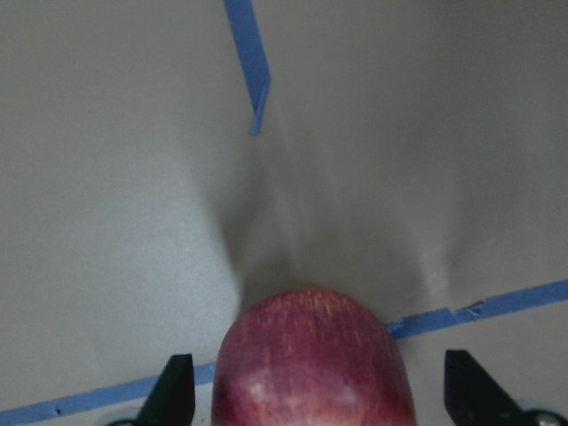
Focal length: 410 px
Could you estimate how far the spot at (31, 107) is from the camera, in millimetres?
162 mm from the camera.

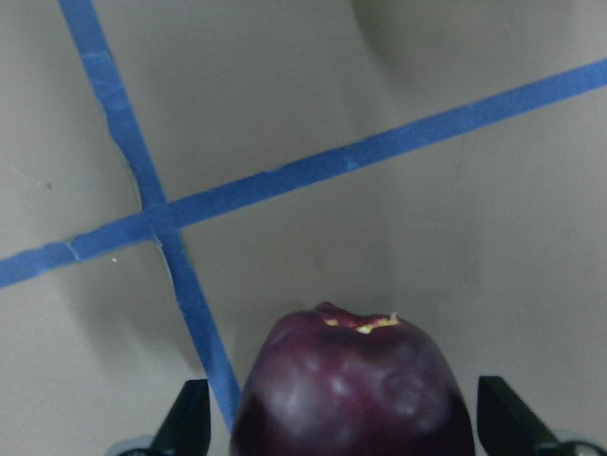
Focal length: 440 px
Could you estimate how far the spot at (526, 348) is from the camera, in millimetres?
192 mm from the camera.

